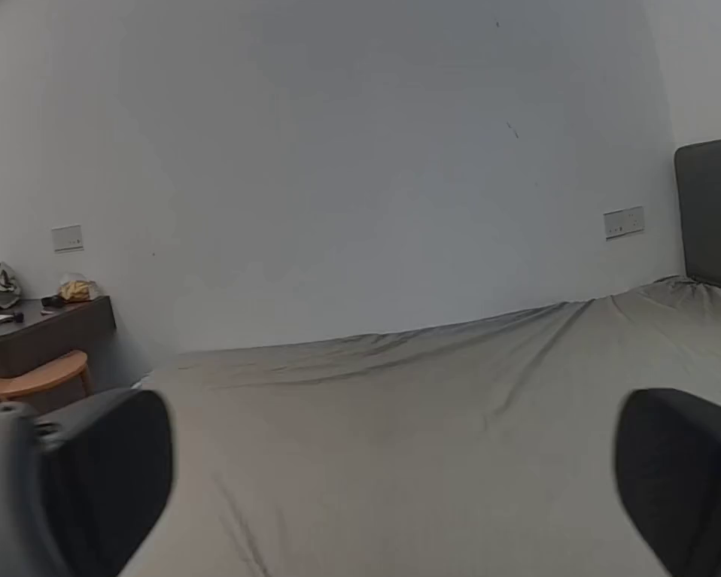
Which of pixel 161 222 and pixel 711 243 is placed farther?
pixel 161 222

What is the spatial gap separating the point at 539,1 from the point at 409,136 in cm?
72.7

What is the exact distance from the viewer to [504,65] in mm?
1281

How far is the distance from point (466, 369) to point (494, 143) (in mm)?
767

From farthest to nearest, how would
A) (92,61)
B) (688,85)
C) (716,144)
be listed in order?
(92,61), (688,85), (716,144)

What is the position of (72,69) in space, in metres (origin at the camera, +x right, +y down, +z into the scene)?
(-1.255, -0.839, 1.387)

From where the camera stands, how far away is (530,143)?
4.384 ft

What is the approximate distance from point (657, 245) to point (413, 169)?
3.268 ft

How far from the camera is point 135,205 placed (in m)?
1.487

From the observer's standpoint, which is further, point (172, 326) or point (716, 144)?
point (172, 326)

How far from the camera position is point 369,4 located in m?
1.265

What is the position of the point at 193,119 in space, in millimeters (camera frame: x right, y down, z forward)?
(-624, -587, 1399)

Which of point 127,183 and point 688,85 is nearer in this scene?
point 688,85

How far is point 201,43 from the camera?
1.335m

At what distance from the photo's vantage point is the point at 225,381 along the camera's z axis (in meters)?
1.277

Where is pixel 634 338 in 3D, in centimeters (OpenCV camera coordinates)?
(74.9, 17.4, 103.7)

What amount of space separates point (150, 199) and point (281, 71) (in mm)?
689

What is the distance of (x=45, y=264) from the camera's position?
158.2 cm

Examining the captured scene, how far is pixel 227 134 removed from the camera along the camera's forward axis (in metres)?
1.402

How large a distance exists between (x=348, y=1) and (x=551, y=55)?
0.768 m

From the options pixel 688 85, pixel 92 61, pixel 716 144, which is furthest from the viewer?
pixel 92 61

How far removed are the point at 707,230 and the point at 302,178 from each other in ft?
4.764

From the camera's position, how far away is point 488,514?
0.598 metres
